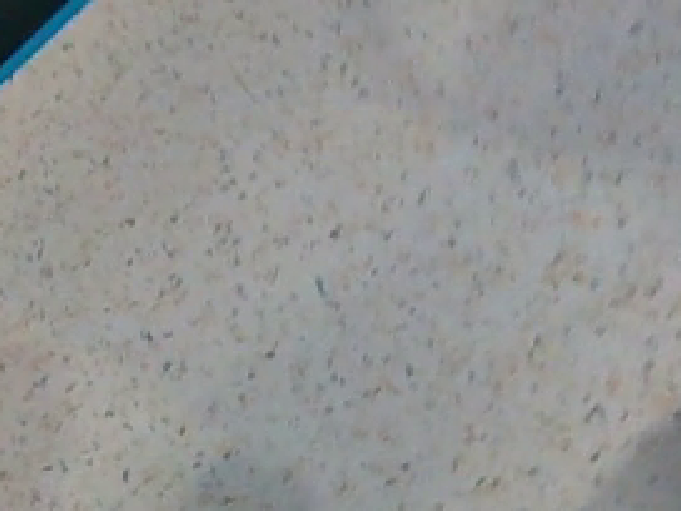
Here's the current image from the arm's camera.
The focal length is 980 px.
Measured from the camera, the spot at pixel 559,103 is 30cm away.
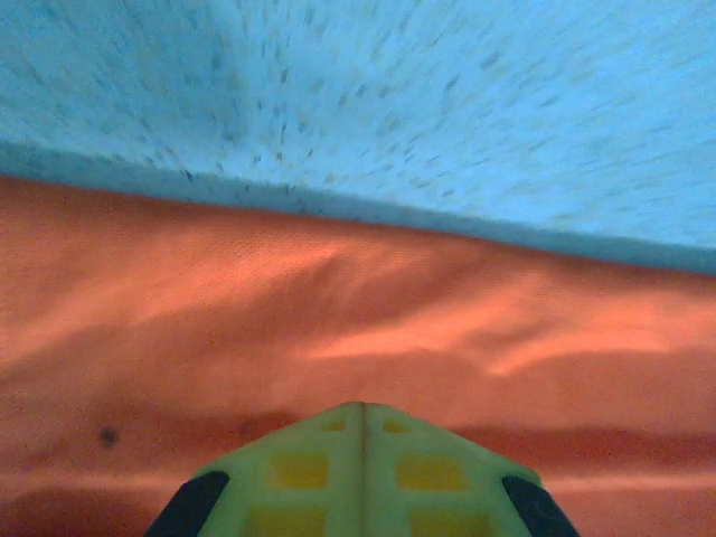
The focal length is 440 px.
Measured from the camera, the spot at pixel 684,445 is 21cm away.
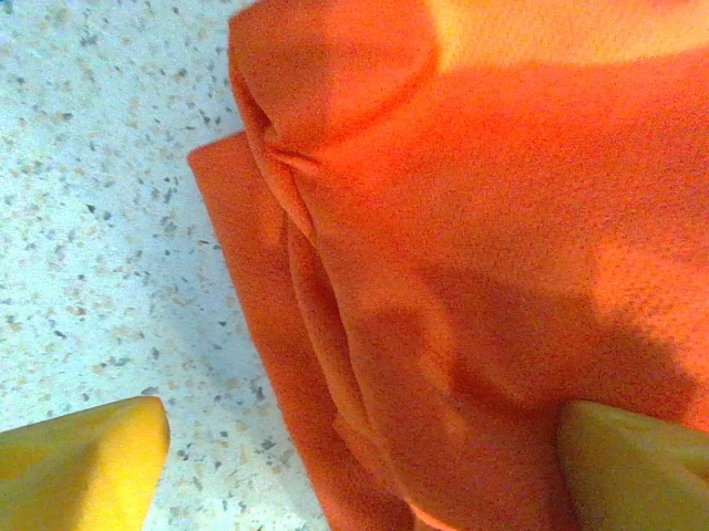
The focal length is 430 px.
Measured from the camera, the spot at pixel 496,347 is 9cm away.
